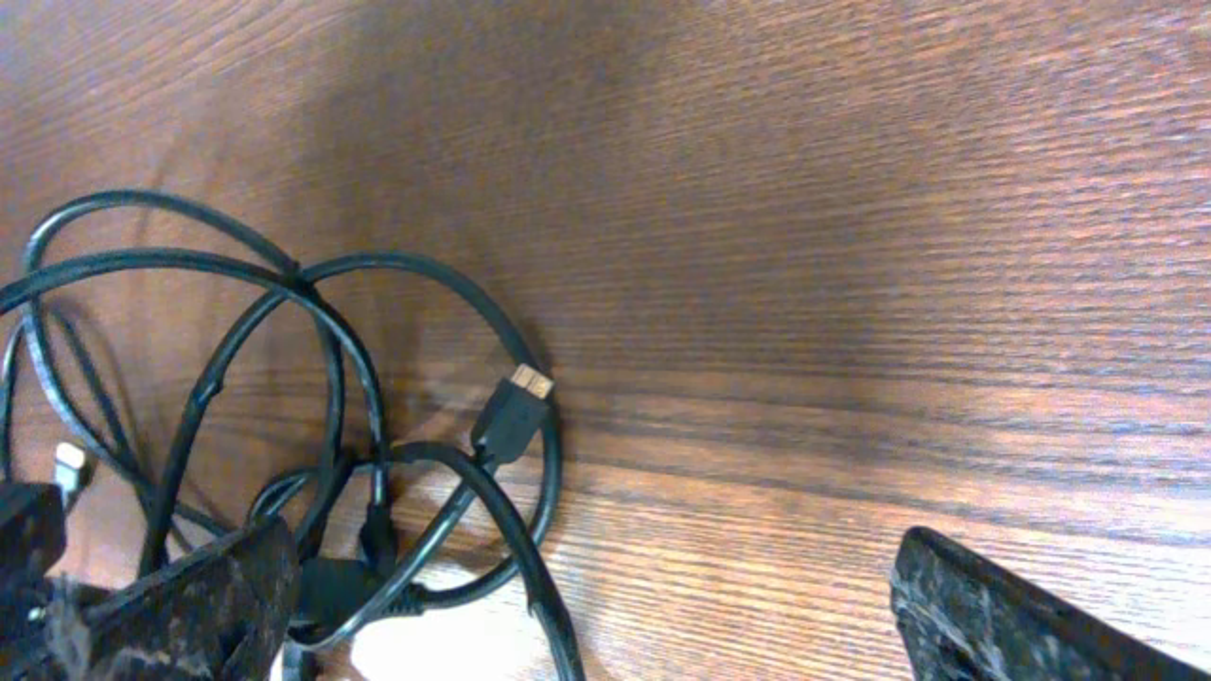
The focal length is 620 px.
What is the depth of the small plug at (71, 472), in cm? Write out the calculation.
True size ≈ 3.5 cm
Edges: (71, 445), (71, 506)
Size in pixels = 506 − 445 = 61 px
Depth = focal length × true size ÷ size in pixels = 620 × 3.5 ÷ 61 = 35.6 cm
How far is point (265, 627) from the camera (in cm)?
8.5
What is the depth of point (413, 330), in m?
0.210
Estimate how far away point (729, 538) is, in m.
0.156
